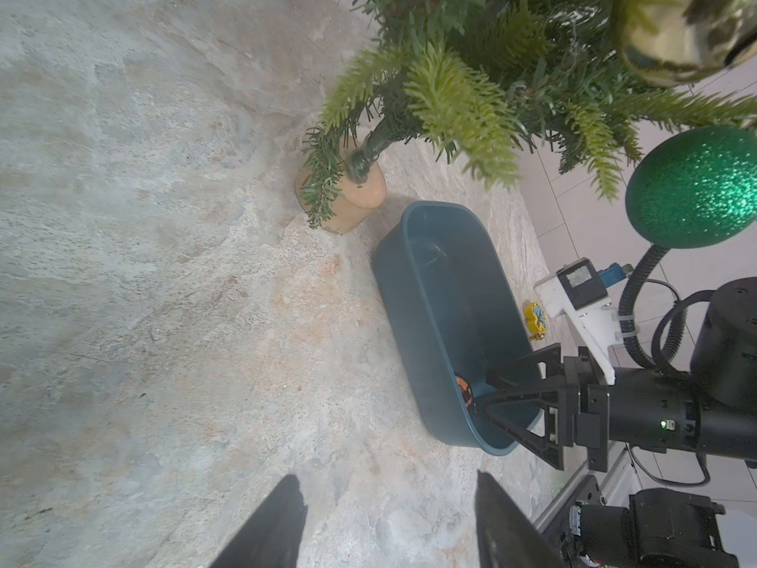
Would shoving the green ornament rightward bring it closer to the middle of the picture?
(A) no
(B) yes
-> (A) no
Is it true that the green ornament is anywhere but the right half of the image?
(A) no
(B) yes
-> (A) no
